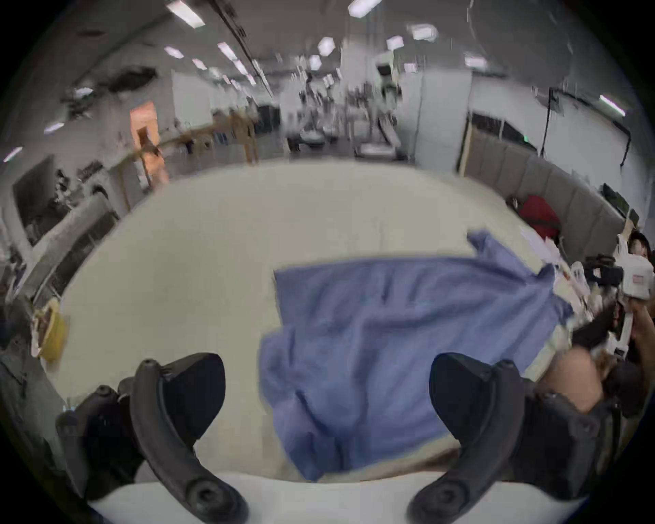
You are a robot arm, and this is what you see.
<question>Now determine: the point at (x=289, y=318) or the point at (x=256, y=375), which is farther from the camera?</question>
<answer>The point at (x=289, y=318).</answer>
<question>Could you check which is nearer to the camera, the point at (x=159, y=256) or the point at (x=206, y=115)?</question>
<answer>The point at (x=159, y=256).</answer>
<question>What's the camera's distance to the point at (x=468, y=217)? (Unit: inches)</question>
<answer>21.7 inches.</answer>
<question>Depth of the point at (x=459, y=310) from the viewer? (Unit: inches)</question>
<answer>10.5 inches.</answer>
